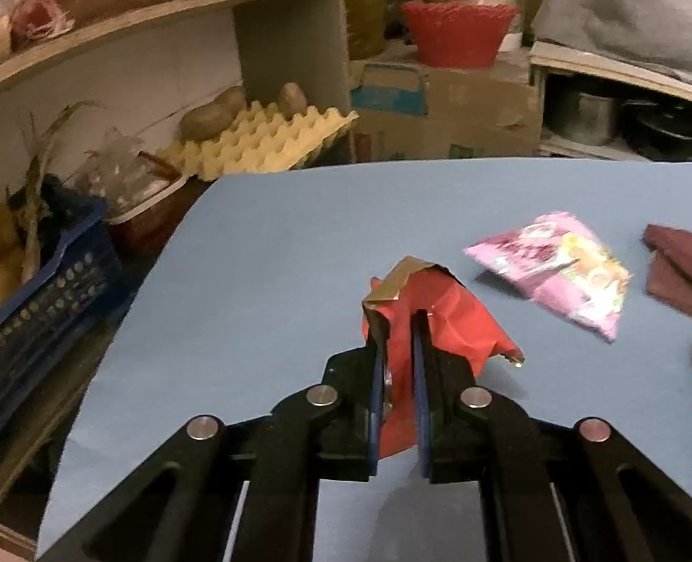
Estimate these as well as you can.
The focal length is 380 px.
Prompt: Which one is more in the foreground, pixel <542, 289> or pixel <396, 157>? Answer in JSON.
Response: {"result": "pixel <542, 289>"}

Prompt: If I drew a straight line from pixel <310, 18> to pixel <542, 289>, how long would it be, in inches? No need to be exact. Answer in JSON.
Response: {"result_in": 25}

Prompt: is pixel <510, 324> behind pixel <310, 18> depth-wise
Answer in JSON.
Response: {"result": false}

